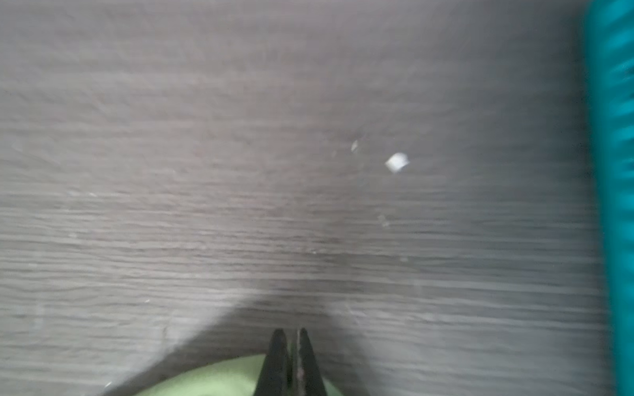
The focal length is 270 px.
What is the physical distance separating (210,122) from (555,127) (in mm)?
156

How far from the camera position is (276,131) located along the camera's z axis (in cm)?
12.3

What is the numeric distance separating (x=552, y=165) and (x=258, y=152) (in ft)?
0.433

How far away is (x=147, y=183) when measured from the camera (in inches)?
4.75

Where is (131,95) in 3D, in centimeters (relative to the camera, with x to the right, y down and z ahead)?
(-9.1, -4.7, 12.0)

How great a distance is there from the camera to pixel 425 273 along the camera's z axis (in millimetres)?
126

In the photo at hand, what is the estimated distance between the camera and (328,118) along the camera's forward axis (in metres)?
0.123

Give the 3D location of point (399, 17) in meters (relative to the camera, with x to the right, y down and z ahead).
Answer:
(0.038, -0.078, 0.124)

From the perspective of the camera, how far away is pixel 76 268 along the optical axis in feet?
0.395

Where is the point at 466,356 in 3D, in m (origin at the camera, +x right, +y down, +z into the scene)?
(0.066, 0.066, 0.127)

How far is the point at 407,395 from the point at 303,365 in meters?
0.078

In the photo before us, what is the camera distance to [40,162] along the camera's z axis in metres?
0.119

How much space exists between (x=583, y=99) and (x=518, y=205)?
52 mm

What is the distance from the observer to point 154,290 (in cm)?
12.2

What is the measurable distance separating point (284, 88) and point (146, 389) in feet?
0.486

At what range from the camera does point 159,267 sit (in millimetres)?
122

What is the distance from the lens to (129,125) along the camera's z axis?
0.120m
